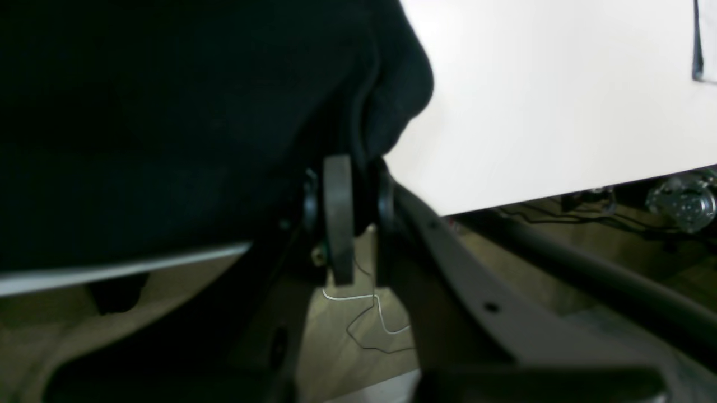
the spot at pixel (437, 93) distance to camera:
134 mm
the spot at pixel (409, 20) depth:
123 mm
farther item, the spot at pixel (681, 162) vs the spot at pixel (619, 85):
the spot at pixel (681, 162)
